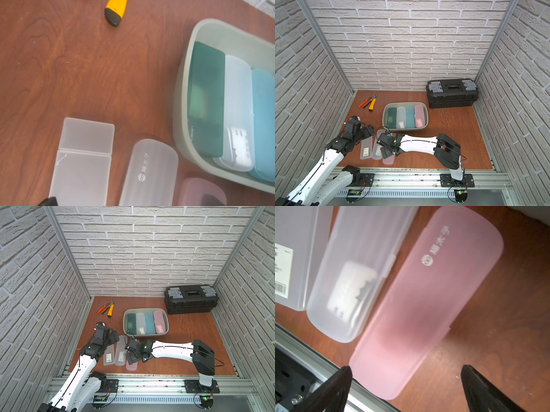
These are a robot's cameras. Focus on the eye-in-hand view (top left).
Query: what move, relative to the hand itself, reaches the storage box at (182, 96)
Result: Right by 74 mm; up by 7 mm; forward by 148 mm.
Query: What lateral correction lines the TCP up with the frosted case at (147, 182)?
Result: Right by 24 mm.
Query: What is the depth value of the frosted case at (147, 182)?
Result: Approximately 227 mm.
